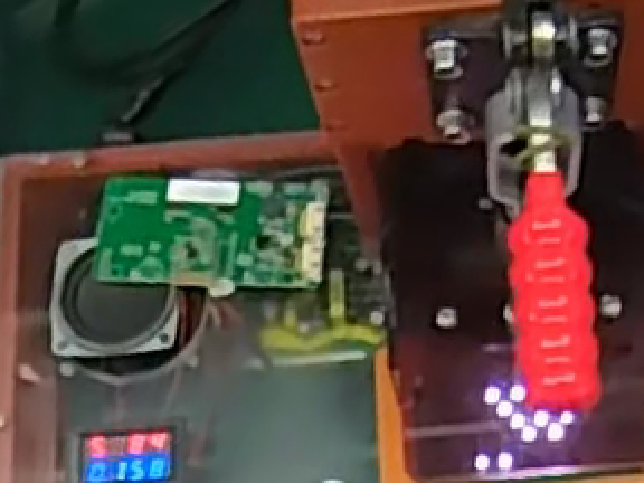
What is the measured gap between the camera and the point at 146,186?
60.5 cm

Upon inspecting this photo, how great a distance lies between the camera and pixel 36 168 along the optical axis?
616 mm

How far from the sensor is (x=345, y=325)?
2.064ft

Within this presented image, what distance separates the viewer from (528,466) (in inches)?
20.93

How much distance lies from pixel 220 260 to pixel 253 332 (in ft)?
0.170

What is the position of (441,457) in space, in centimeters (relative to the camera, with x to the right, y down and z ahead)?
(4.6, 8.2, 53.4)

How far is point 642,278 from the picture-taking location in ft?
1.741

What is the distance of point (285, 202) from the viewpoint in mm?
591

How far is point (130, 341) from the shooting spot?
58.3cm

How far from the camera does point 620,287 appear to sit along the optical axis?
0.526 meters

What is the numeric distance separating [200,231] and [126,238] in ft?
0.099

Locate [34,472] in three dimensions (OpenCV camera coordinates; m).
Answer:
(-0.124, 0.101, 0.627)

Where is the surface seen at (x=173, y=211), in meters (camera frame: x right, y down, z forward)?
(-0.061, -0.012, 0.599)

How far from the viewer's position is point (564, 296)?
0.342 m
